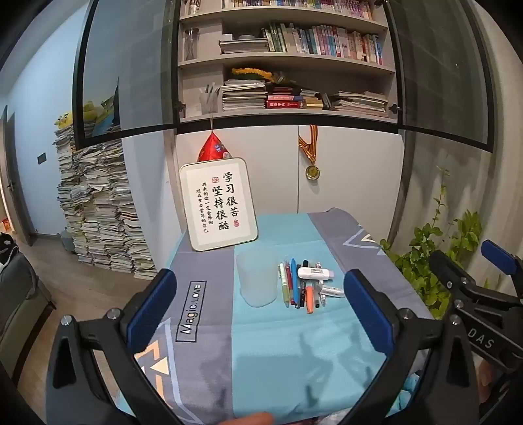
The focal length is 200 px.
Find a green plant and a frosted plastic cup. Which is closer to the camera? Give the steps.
Green plant: at (413, 264), depth ≈ 54.3 cm
Frosted plastic cup: at (253, 289), depth ≈ 33.6 cm
Comparison: 33.6 < 54.3
Closer to the camera: frosted plastic cup
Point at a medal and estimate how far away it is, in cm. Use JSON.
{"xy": [309, 149], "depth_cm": 77.8}
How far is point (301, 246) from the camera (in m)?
0.54
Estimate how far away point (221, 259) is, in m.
0.50
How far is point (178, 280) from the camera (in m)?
0.42
